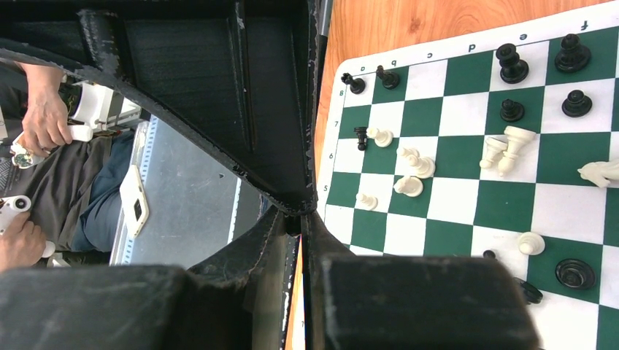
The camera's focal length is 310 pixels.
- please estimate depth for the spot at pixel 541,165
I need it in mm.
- 224mm
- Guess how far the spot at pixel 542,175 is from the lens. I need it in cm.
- 22.2cm
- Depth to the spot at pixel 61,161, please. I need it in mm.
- 915mm
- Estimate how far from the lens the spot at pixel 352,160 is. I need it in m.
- 0.333m
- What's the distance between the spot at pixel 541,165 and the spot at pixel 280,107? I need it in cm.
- 21.1cm
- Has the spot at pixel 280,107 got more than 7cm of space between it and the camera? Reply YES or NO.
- YES
